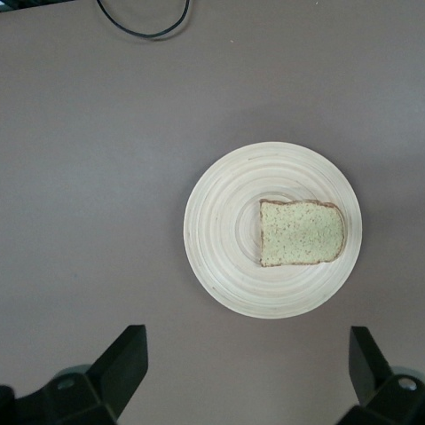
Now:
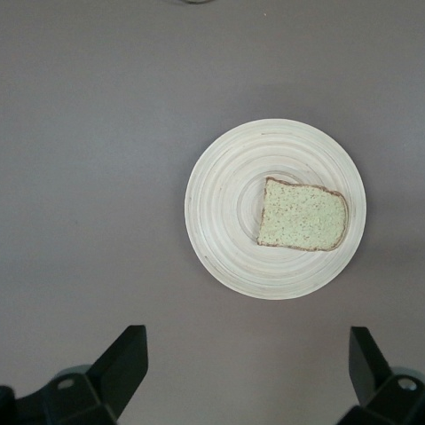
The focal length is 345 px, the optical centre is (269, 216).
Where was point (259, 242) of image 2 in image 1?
[263, 264]
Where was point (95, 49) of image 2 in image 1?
[67, 99]
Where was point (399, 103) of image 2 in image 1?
[375, 108]
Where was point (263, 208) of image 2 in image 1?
[261, 231]
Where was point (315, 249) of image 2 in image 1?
[318, 262]
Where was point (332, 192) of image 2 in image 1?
[326, 205]
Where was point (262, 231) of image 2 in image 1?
[264, 253]
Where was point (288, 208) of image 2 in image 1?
[286, 227]
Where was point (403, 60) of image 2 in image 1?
[372, 67]
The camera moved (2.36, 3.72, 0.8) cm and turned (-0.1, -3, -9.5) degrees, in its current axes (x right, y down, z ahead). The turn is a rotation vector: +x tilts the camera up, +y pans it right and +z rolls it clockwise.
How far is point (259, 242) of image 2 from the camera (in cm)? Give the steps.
Same point in image 1: (263, 264)
Lens distortion: small
Corrected for the turn = (263, 264) rotated by (0.1, 3, 9.5) degrees = (273, 263)
Disparity in y = 263 - 242 = 21 px
Pixels from centre = 263 - 216 = 47 px
Depth = (focal length * move down - pixels from centre * move ahead) / disparity = (345 * 3.72 - 47 * 0.8) / 21 = (1283.4 - 37.6) / 21 = 1245.8 / 21 = 59.3 cm
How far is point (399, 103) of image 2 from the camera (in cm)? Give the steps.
Same point in image 1: (375, 108)
Lens distortion: small
Corrected for the turn = (375, 108) rotated by (0.1, 3, 9.5) degrees = (412, 126)
Disparity in y = 126 - 103 = 23 px
Pixels from centre = 126 - 216 = -90 px
Depth = (focal length * move down - pixels from centre * move ahead) / disparity = (345 * 3.72 - (-90) * 0.8) / 23 = (1283.4 - (-72)) / 23 = 1355.4 / 23 = 58.9 cm
